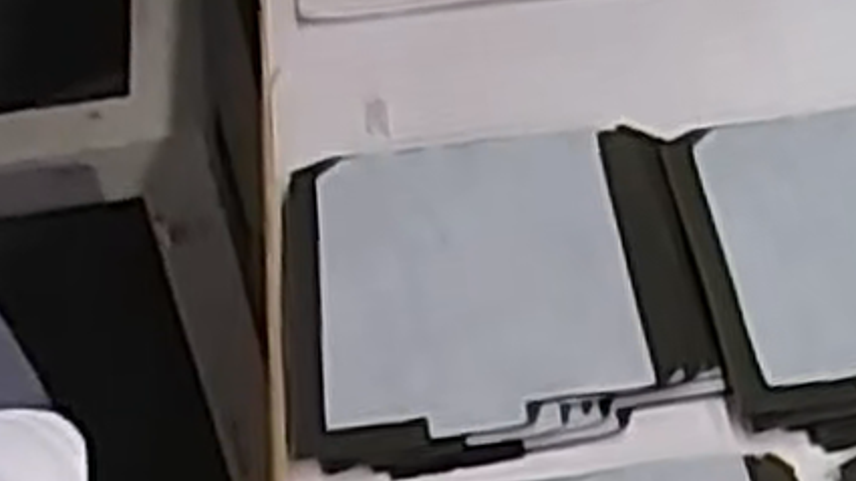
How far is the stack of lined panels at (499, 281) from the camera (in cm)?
53.5
